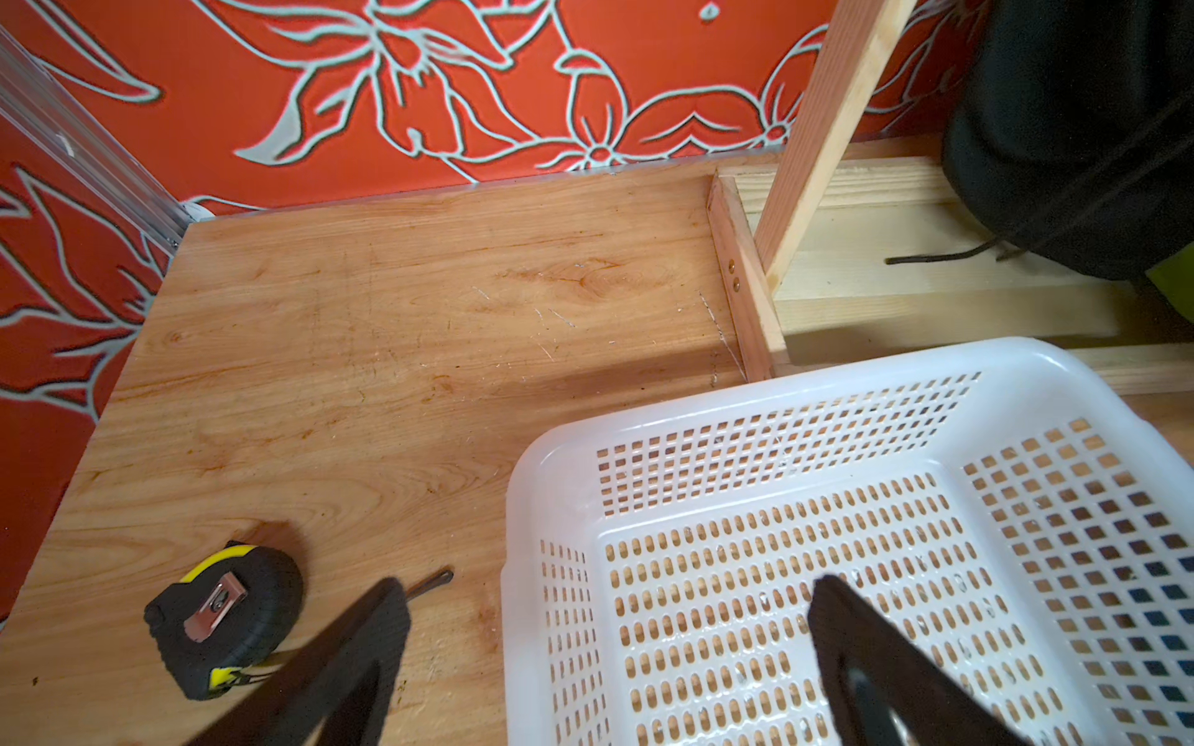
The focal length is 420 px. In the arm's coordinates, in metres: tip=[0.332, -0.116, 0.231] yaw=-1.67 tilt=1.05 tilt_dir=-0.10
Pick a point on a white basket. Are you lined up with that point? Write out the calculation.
White basket: pixel (839, 382)
Spot straight below the gripper: (605, 633)
Gap right in the image ≈ 0.136 m
Gap up in the image ≈ 0.112 m
Image right, in the arm's axes = (cos(yaw), sin(yaw)) = (cos(-1.67), sin(-1.67)) = (-0.099, -0.995)
Image up, in the arm's axes = (-sin(yaw), cos(yaw)) = (0.995, -0.099)
Move = gap right * image right + gap up * image up = 0.136 * (-0.099, -0.995) + 0.112 * (0.995, -0.099) = (0.098, -0.146) m
New position = tip + move = (0.332, -0.116) + (0.098, -0.146) = (0.430, -0.262) m
Length of the move = sqrt(0.098^2 + (-0.146)^2) = 0.176 m
Lined up (within 0.02 m)? 0.176 >= 0.02, so no
